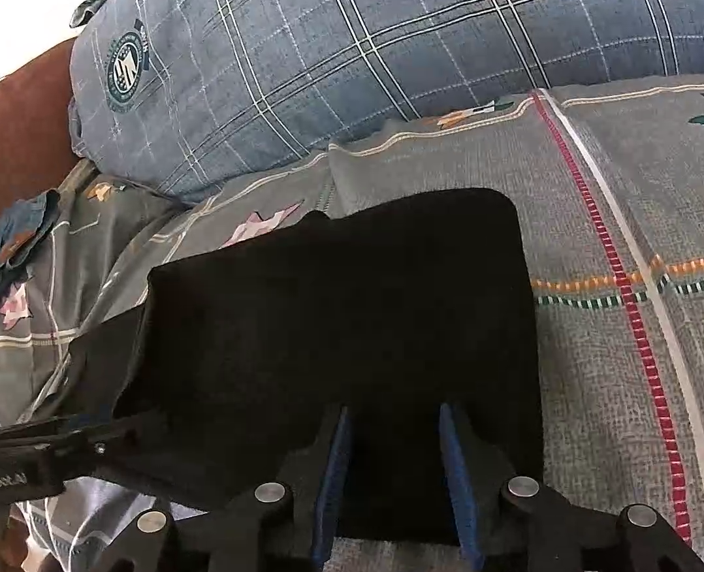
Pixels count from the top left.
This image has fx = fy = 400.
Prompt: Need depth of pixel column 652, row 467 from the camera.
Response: 3.3 inches

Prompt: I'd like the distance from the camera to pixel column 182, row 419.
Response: 6.7 inches

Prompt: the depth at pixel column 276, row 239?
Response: 7.4 inches

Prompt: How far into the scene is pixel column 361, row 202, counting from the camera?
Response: 10.4 inches

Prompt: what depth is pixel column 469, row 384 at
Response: 4.7 inches

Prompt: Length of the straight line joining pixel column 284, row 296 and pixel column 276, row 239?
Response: 1.3 inches

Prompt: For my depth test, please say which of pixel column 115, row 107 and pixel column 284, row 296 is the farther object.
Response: pixel column 115, row 107

